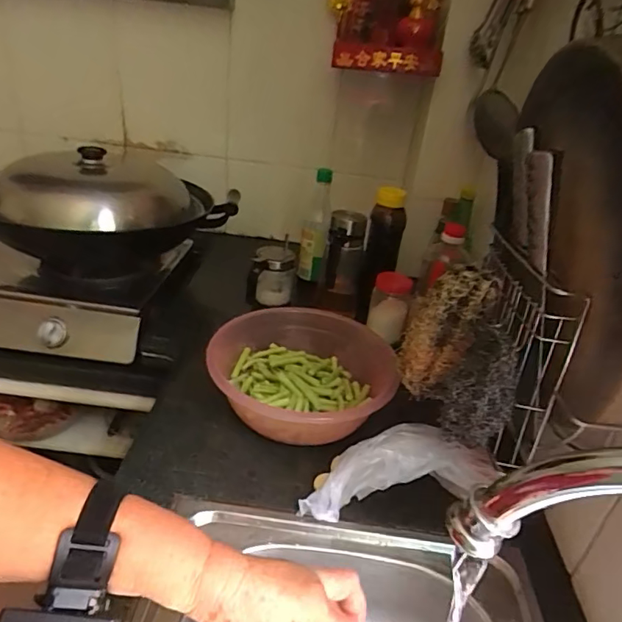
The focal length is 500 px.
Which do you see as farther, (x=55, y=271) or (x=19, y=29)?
(x=19, y=29)

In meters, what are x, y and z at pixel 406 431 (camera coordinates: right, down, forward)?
(0.109, 0.138, 0.570)

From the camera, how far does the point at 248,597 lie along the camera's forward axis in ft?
1.072

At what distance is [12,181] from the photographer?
3.030ft

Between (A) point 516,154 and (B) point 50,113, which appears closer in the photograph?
(A) point 516,154

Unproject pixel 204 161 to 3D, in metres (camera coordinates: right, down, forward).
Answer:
(-0.255, -0.357, 1.190)

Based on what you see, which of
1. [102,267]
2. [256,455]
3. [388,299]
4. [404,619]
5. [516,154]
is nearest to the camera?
[516,154]

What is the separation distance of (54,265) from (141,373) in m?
0.277

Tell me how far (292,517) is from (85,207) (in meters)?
0.626

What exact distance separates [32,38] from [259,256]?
0.824 meters

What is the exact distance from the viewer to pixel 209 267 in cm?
123.0

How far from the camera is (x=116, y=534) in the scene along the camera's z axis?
1.049ft

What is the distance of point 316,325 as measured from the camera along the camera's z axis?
77.8 centimetres

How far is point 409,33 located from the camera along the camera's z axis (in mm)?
899

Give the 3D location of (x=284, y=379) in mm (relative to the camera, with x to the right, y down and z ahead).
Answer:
(-36, 92, 670)

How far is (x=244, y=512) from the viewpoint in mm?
564

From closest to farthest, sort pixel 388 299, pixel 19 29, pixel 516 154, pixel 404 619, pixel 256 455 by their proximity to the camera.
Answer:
pixel 516 154, pixel 404 619, pixel 256 455, pixel 388 299, pixel 19 29

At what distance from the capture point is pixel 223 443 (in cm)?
64.9

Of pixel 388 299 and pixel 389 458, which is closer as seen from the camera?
pixel 389 458

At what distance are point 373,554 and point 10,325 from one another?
0.747m

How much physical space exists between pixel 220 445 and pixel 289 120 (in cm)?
99.1

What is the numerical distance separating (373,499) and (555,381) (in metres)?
0.254

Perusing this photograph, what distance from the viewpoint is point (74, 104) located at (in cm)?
119.1
